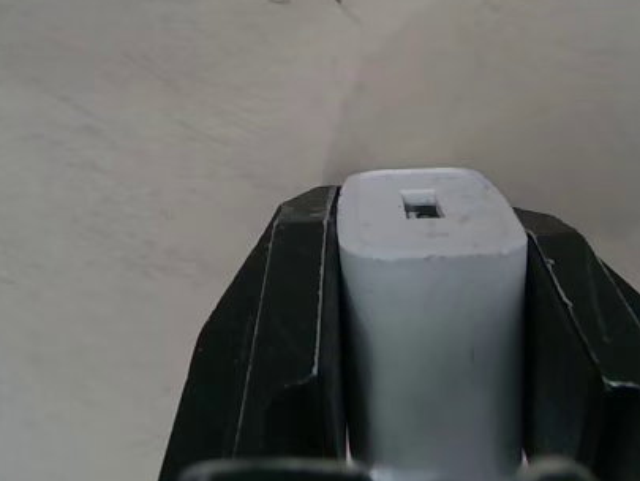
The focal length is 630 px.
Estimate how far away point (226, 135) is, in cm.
9.7
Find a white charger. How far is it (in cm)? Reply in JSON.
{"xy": [430, 239], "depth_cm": 7.3}
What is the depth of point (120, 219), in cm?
10.2
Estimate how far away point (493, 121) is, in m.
0.10
